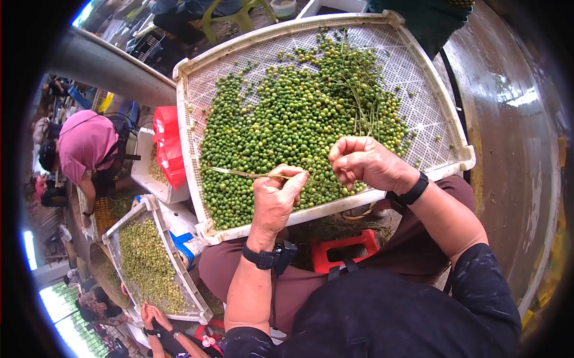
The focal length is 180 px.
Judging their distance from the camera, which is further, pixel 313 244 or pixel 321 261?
pixel 313 244

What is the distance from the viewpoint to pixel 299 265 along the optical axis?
2.778 feet

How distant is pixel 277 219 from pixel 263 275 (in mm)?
126

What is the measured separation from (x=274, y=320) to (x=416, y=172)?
1.504 feet

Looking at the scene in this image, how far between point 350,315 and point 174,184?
0.709 meters

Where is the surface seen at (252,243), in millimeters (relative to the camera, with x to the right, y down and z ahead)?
(-79, 94, 298)

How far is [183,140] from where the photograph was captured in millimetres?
435

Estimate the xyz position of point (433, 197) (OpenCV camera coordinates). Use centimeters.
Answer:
(23.4, 1.6, 25.7)

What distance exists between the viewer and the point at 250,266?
29.9 cm

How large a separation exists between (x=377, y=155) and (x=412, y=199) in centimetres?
11.6

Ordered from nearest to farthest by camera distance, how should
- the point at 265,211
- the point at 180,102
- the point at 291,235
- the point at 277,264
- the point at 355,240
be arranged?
the point at 265,211, the point at 277,264, the point at 180,102, the point at 355,240, the point at 291,235

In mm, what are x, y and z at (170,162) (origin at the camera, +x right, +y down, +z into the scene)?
(-460, -93, 533)

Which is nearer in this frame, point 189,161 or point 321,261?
point 189,161

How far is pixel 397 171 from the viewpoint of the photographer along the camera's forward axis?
0.263 m

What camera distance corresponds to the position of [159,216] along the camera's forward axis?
0.591 m

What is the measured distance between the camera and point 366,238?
0.744 m

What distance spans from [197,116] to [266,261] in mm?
463

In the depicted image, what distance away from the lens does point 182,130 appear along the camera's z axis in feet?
1.421

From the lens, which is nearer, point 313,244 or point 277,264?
point 277,264

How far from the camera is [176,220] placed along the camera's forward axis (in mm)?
754

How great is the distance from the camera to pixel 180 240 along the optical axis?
2.148 ft

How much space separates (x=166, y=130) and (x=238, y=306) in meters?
0.603

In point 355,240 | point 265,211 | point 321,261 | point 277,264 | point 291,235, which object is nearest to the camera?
point 265,211
